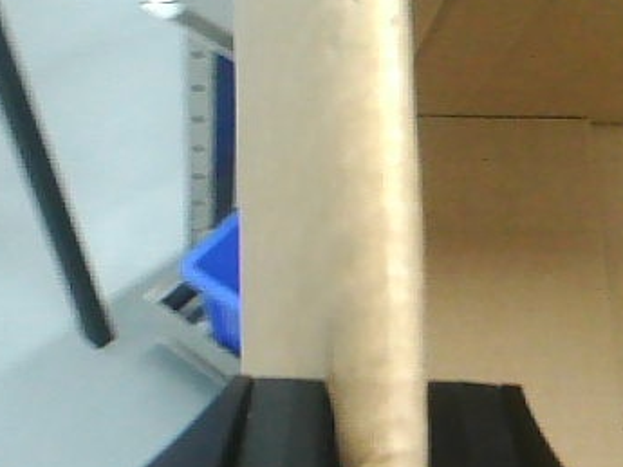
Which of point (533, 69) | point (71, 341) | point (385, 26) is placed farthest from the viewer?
point (71, 341)

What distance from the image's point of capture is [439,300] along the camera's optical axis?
34.8cm

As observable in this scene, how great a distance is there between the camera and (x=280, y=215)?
14.2 centimetres

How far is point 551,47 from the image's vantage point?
29.9cm

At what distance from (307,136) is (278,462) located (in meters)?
0.047

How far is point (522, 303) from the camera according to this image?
336 mm

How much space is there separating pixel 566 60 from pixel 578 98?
3.3cm

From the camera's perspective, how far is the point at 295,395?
0.098m

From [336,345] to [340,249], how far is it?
0.011 metres

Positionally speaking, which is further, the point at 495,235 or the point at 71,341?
the point at 71,341

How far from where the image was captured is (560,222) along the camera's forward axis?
34.7 centimetres

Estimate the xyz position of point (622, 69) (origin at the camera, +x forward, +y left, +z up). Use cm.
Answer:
(31.6, -11.1, 5.9)

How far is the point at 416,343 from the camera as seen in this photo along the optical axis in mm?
93

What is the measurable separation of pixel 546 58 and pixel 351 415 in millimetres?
240

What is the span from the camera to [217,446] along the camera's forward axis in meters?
0.087

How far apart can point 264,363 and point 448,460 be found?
7.0 centimetres

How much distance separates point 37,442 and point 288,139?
51.06 inches

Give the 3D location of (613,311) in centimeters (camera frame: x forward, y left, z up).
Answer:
(33.8, -11.6, -3.0)

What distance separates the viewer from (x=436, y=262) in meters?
0.352

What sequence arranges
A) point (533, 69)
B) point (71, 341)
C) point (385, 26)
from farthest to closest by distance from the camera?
1. point (71, 341)
2. point (533, 69)
3. point (385, 26)

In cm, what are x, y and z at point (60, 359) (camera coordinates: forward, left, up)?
(141.6, 39.0, -19.8)

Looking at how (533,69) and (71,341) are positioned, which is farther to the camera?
(71,341)

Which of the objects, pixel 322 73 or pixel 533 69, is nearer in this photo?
pixel 322 73
